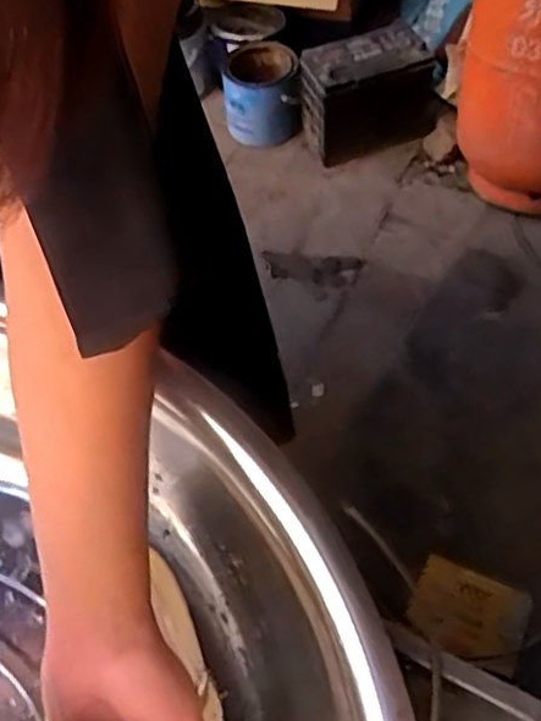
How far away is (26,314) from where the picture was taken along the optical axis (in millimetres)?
367

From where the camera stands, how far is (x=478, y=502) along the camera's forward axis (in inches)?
41.73

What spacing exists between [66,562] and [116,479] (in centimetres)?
5.1

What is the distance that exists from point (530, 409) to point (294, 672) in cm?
75.8

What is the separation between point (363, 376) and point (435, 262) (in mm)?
272

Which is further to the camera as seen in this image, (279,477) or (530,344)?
(530,344)

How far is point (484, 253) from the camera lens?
134.9 centimetres

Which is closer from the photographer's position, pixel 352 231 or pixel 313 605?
pixel 313 605

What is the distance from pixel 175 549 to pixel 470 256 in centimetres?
98.9

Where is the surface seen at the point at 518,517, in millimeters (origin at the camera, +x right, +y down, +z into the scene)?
(335, 211, 1038)

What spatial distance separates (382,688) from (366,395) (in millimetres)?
816

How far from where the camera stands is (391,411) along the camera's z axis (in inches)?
47.08

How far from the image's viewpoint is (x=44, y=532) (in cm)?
39.8

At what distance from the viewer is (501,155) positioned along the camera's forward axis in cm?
129.7

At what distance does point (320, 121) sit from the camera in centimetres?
145.7

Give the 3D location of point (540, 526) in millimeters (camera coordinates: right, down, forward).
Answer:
(360, 220, 1029)

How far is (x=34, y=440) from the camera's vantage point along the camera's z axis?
1.251 feet

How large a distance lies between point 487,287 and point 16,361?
1054 mm

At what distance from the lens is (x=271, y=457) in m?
0.471

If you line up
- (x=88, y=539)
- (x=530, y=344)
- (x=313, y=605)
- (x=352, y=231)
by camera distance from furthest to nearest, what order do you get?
(x=352, y=231), (x=530, y=344), (x=313, y=605), (x=88, y=539)

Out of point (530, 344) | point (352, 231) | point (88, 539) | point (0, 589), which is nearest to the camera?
point (88, 539)

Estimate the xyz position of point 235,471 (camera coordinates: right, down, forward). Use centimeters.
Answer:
(-2.3, 6.9, 47.8)
